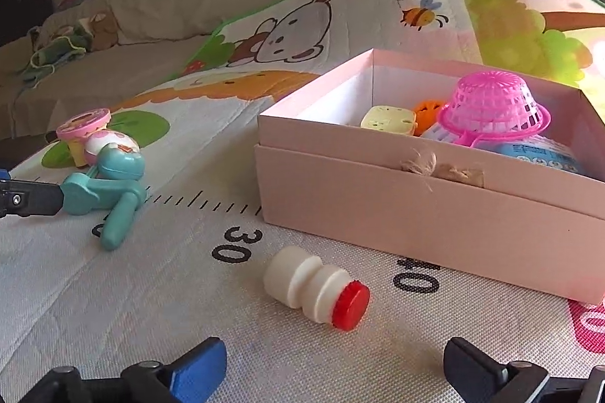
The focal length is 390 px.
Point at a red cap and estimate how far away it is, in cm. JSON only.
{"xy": [350, 308], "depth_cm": 15.6}
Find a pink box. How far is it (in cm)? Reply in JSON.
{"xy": [539, 228], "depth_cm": 16.2}
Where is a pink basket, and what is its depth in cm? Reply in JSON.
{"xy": [492, 105], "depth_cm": 22.1}
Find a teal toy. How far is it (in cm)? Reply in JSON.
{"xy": [111, 185], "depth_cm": 23.1}
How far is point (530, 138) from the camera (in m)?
0.222
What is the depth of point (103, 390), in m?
0.079
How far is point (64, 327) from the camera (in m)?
0.166
